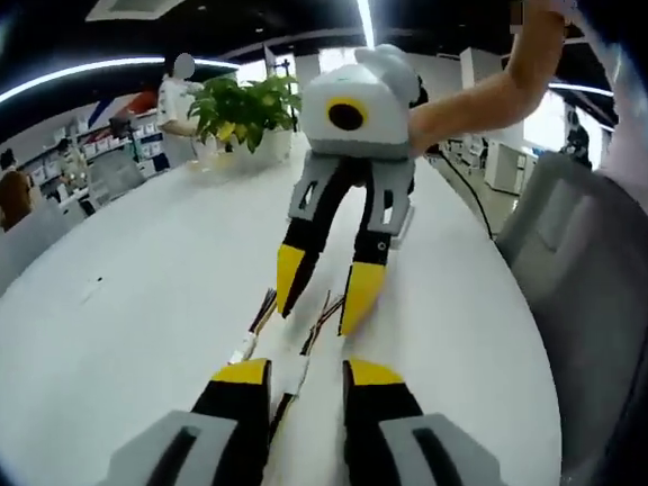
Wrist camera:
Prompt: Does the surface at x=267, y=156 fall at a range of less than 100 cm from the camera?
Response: yep

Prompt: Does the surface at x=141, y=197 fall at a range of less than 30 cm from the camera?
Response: nope

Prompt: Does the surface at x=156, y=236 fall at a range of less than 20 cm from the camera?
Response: nope

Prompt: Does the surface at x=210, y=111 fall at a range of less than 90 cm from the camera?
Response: yep

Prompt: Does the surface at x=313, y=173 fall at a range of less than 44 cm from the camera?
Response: yep

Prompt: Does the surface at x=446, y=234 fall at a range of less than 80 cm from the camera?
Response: yep

